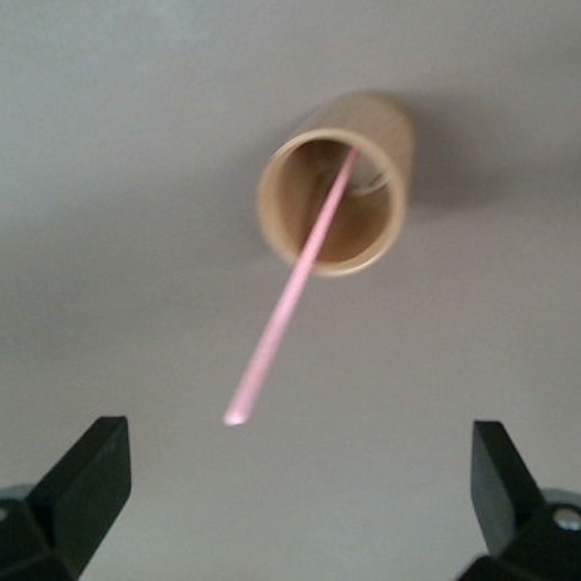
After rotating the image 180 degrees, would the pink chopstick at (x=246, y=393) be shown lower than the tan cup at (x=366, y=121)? No.
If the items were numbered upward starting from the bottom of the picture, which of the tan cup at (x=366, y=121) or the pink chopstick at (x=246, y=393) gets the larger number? The tan cup.
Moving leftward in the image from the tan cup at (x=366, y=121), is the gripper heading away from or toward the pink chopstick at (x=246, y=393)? Toward.
